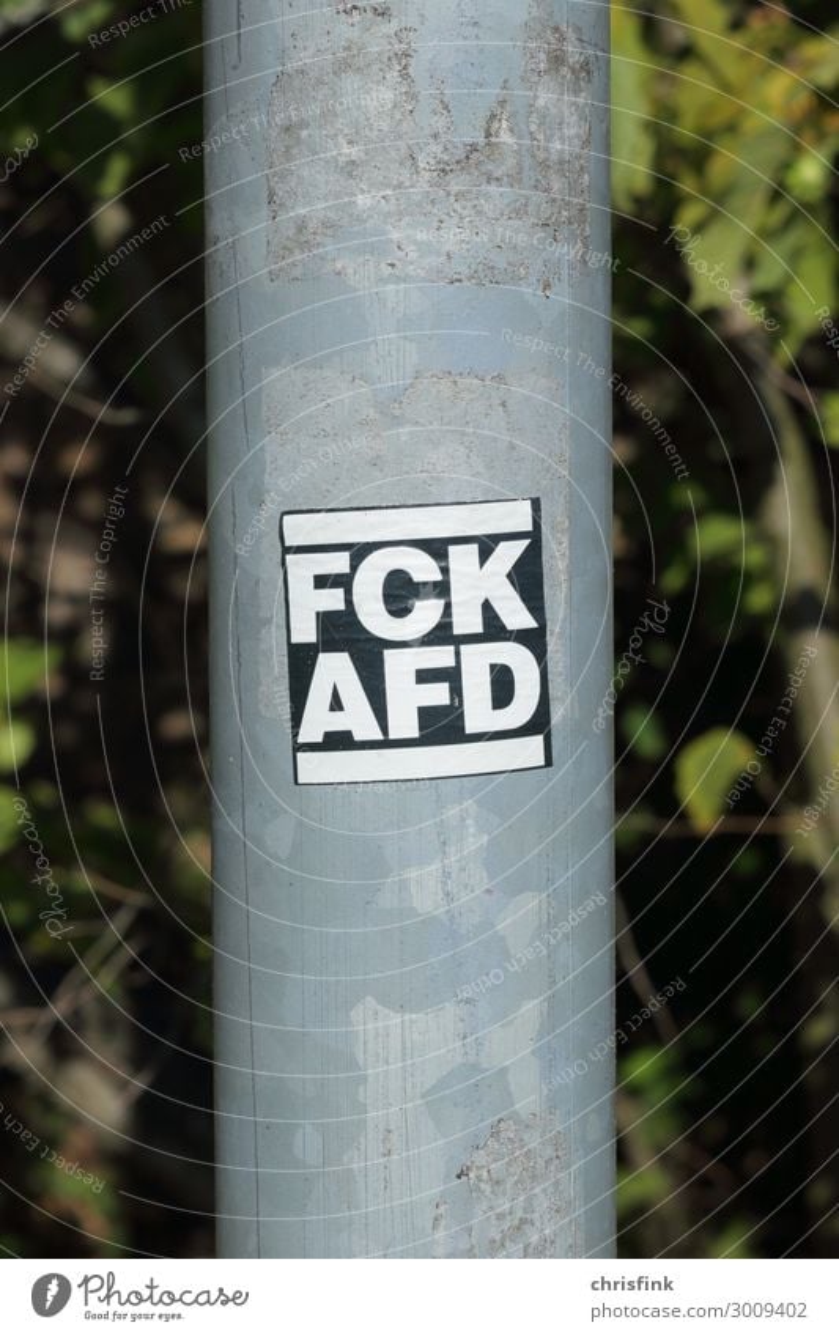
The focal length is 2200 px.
open gripper how much for the green leaf near (710, 773), in m? Answer: 0.026 meters
open gripper how much for the black rectangle on sticker, in m? Answer: 0.059 meters
Estimate the real-world distance between the black rectangle on sticker near (416, 641) and the green leaf near (710, 773). In m, please. Answer: 0.479 meters
